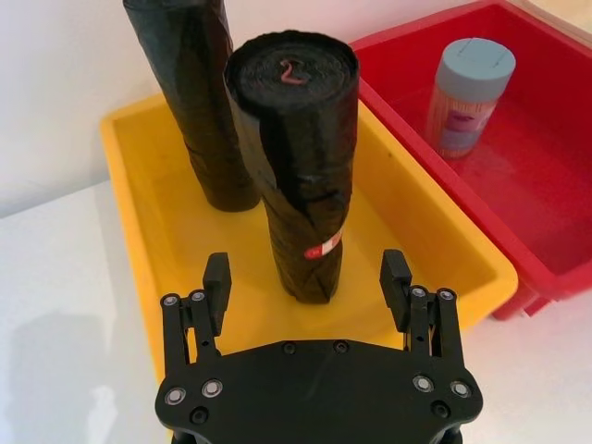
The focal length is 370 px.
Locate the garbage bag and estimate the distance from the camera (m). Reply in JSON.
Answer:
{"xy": [296, 157], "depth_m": 0.132}

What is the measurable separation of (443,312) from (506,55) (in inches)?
8.67

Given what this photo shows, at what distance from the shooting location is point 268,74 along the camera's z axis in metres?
0.129

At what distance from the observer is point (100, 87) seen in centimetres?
26.6

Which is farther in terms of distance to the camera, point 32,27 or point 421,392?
point 32,27

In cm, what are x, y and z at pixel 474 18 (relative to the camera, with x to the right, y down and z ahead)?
(16.3, -18.7, 32.8)

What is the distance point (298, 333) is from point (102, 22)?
24.2 centimetres

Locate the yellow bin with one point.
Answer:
(153, 240)

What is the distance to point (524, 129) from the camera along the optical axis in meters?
0.334

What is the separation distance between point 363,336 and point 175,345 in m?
0.143

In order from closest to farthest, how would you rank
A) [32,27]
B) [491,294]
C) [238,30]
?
[491,294]
[32,27]
[238,30]

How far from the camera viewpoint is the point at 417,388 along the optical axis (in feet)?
0.332

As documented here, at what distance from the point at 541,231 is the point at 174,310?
0.886ft

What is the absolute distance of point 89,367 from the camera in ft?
0.792

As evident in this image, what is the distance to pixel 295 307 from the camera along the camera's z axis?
0.253 metres

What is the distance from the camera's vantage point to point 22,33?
0.720 feet

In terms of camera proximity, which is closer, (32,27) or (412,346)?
(412,346)

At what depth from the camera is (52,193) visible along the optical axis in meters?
0.319

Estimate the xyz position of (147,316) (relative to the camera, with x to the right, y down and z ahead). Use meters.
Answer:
(-0.074, 0.047, 0.181)
